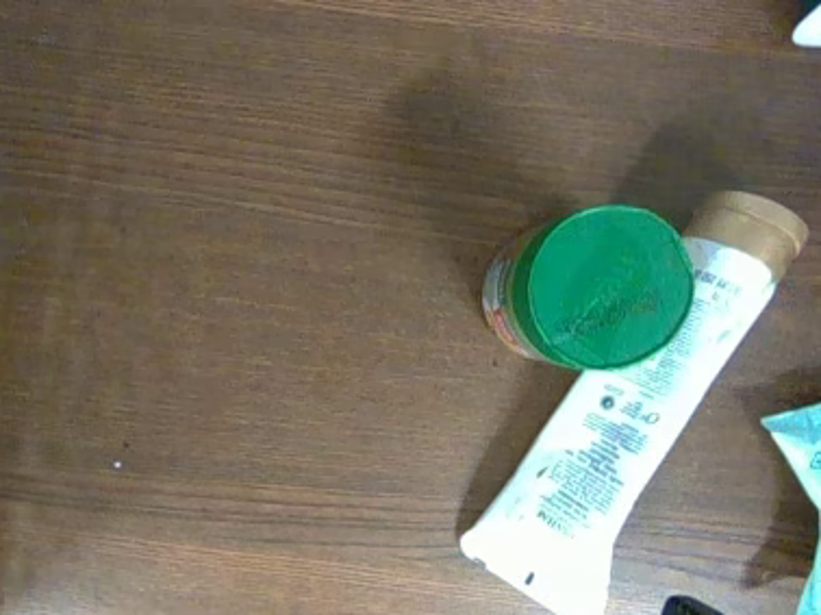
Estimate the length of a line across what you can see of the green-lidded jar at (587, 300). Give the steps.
Actual span: about 6.2 cm
Edge pixels: (587, 209), (587, 368)
Span in pixels = 368 - 209 = 159 px
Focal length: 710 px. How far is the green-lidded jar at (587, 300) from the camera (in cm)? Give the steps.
Distance from the camera = focal length * actual span / span in pixels = 710 * 6.2 / 159 = 27.7 cm
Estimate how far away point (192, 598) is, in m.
0.380
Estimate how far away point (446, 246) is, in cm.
35.8
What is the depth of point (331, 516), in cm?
37.4
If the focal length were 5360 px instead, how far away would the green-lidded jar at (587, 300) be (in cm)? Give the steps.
Distance from the camera = focal length * actual span / span in pixels = 5360 * 6.2 / 159 = 209.0 cm
